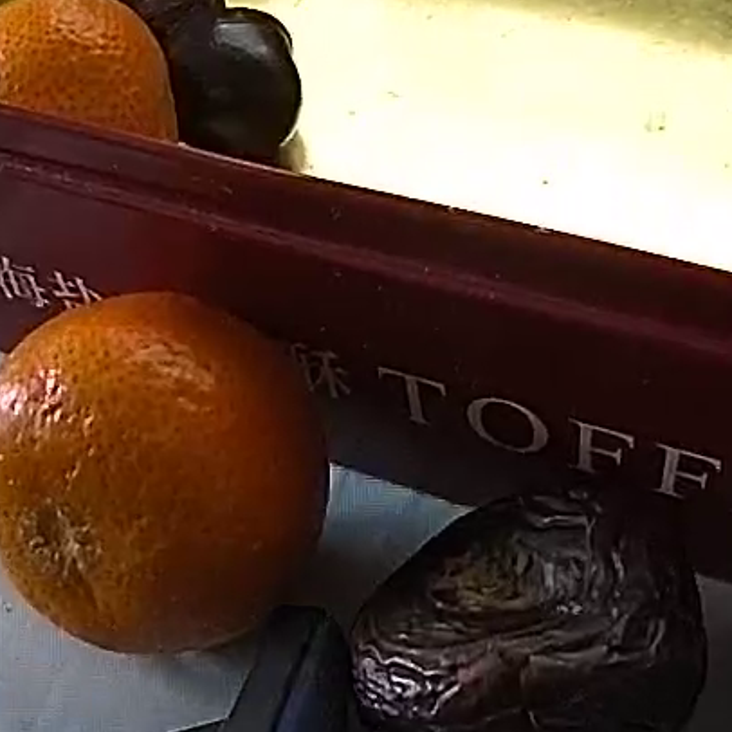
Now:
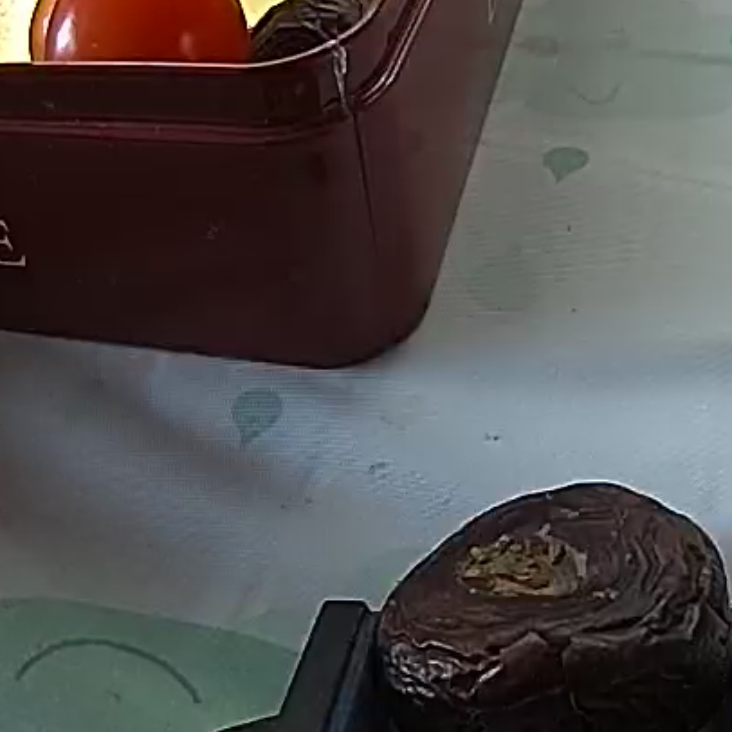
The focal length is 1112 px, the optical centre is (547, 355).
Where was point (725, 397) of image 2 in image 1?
out of view
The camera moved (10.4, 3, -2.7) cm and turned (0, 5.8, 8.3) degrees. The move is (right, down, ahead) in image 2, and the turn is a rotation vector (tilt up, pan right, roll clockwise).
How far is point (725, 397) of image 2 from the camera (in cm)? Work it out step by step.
Same point in image 1: out of view, so can't triangulate
Estimated depth ≈ 15.2 cm
